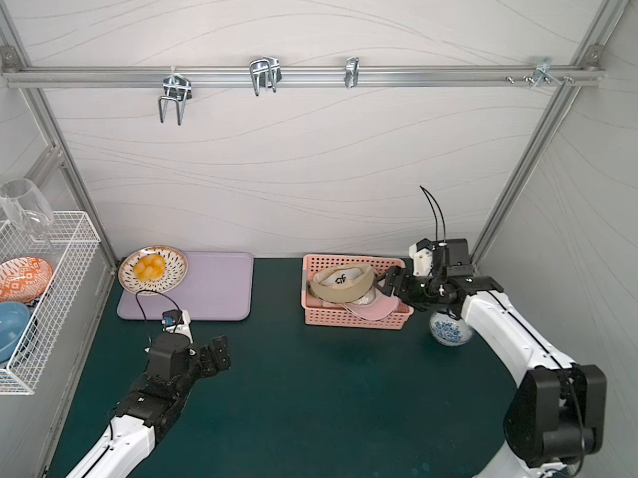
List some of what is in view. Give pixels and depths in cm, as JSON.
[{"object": "clear drinking glass", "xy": [34, 213], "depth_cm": 69.9}, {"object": "yellow fruit pieces", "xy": [152, 266], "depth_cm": 116.0}, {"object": "small metal hook", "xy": [351, 79], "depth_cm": 79.3}, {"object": "double wire metal hook", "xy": [177, 87], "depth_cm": 79.4}, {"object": "orange patterned bowl", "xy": [24, 279], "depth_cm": 72.9}, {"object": "horizontal aluminium rail", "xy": [40, 72], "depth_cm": 81.4}]
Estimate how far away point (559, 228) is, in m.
0.917
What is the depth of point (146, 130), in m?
0.940
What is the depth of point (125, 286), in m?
1.115
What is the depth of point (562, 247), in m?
0.896
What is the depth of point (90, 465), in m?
0.487
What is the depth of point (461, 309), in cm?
64.6
